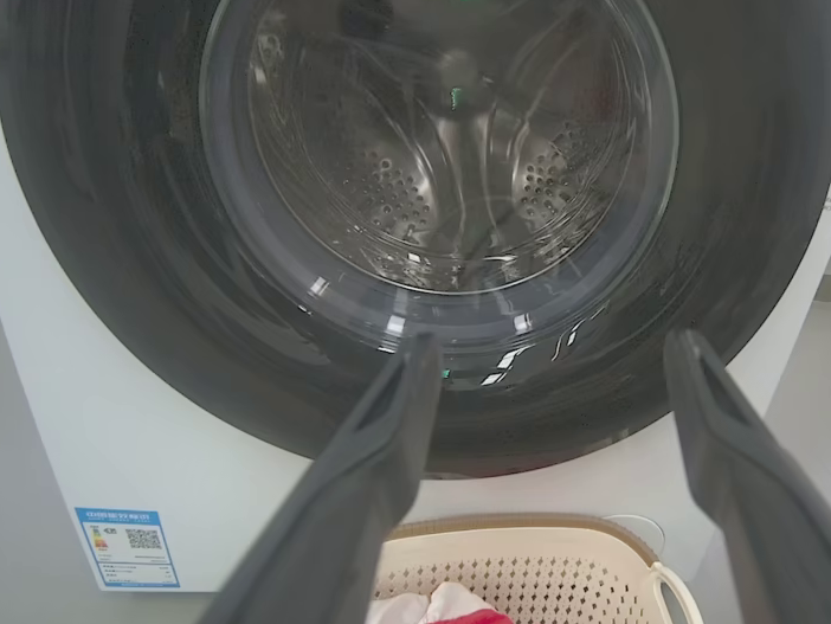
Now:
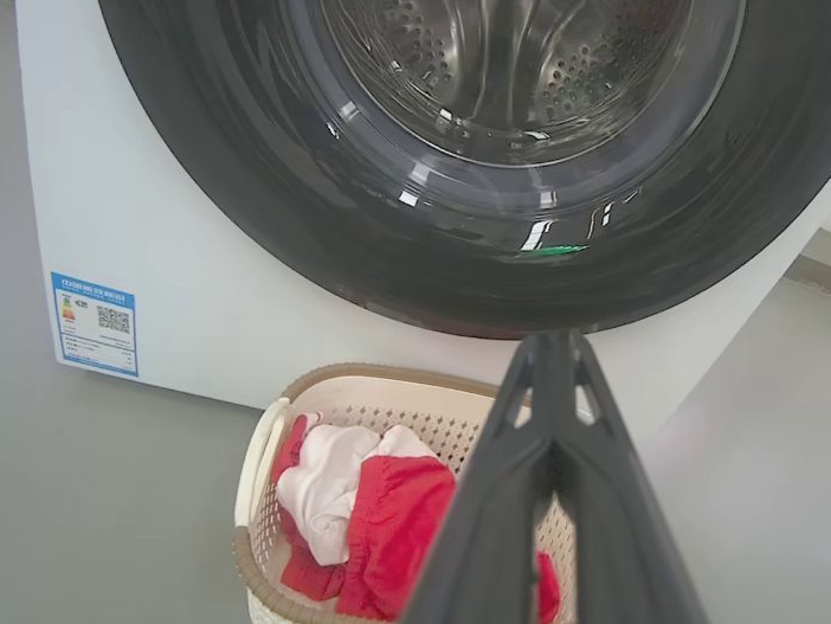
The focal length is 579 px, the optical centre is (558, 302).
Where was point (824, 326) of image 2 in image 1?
out of view
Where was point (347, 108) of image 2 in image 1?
[316, 284]
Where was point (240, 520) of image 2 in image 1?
out of view
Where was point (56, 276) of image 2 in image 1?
[80, 510]
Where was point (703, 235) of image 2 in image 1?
[702, 318]
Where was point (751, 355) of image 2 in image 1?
[803, 394]
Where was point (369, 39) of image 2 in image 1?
[324, 214]
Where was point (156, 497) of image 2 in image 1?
out of view
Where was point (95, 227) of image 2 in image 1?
[105, 457]
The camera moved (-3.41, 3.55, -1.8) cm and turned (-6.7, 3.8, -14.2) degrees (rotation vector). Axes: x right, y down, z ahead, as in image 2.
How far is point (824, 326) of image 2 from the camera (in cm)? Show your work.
In image 1: out of view, so can't triangulate
Depth ≈ 136.3 cm
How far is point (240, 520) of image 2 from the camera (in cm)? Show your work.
In image 1: out of view, so can't triangulate
Depth ≈ 37.0 cm
